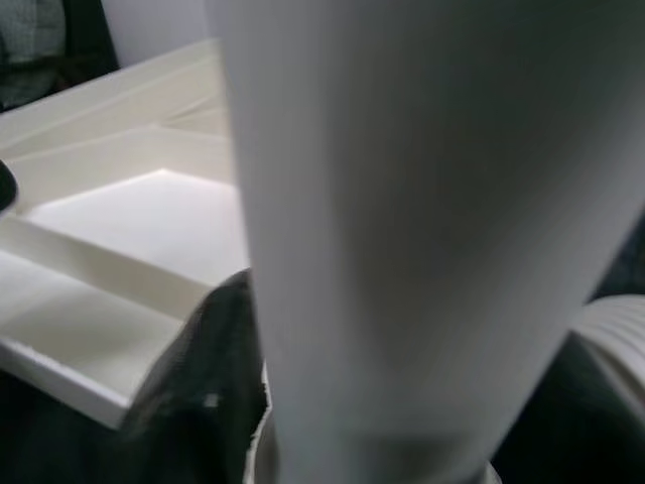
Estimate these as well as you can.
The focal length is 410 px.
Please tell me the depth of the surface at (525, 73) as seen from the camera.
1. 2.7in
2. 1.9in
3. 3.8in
1
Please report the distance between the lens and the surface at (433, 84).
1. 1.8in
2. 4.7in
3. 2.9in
3
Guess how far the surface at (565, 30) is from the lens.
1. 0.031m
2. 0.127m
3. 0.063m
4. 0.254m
3
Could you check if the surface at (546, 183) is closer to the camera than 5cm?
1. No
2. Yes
1
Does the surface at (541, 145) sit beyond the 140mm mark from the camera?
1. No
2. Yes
1
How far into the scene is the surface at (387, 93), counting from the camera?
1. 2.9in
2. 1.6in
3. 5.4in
1
